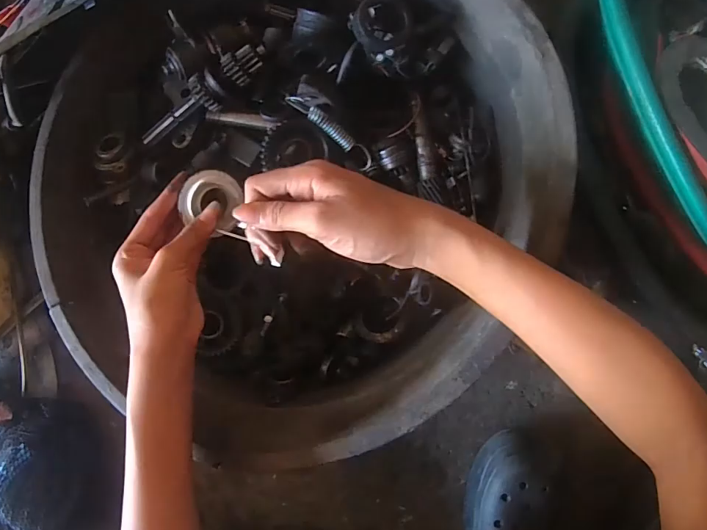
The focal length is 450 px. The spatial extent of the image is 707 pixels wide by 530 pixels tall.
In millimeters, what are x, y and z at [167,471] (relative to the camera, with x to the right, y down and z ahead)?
(-121, 134, 254)

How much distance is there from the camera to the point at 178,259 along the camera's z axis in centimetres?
28.1

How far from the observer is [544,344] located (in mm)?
241

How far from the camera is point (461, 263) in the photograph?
0.24m

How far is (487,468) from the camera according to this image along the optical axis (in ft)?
1.33

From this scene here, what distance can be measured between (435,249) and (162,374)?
0.18 m

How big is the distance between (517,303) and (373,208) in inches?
3.71

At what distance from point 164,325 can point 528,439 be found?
35.1 centimetres

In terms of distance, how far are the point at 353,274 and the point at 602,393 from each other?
0.23 metres

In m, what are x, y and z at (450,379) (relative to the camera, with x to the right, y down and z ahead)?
(0.063, 0.072, 0.278)

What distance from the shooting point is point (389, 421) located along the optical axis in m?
0.28

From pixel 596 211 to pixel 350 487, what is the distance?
1.265 ft

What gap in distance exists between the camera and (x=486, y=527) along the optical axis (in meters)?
0.37

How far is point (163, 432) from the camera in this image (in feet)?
0.84

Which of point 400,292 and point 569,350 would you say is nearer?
point 569,350

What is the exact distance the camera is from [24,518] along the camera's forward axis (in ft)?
1.05

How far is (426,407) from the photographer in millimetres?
278

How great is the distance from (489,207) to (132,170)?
0.33m

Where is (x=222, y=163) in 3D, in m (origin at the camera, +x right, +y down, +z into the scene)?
(-0.116, -0.094, 0.391)
